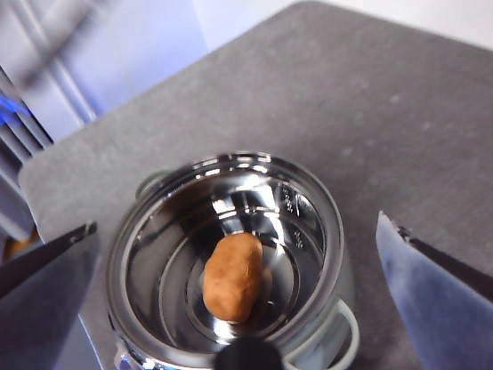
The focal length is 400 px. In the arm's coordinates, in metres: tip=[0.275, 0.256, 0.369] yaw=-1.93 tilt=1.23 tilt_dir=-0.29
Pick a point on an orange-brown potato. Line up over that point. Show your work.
Orange-brown potato: at (233, 276)
Going straight down, the gripper lands at: (267, 332)
Offset right in the image ≈ -0.048 m
Offset up in the image ≈ 0.136 m
Image right, in the arm's axes = (cos(yaw), sin(yaw)) = (cos(-1.93), sin(-1.93)) = (-0.352, -0.936)
Image up, in the arm's axes = (-sin(yaw), cos(yaw)) = (0.936, -0.352)
Move = offset right × image right + offset up × image up = -0.048 × (-0.352, -0.936) + 0.136 × (0.936, -0.352) = (0.144, -0.003) m
Target = tip + move = (0.275, 0.256) + (0.144, -0.003) = (0.419, 0.253) m
Distance to move = √(0.144² + (-0.003)²) = 0.144 m
Lined up before the move (within 0.02 m)? 0.144 ≥ 0.02, so no
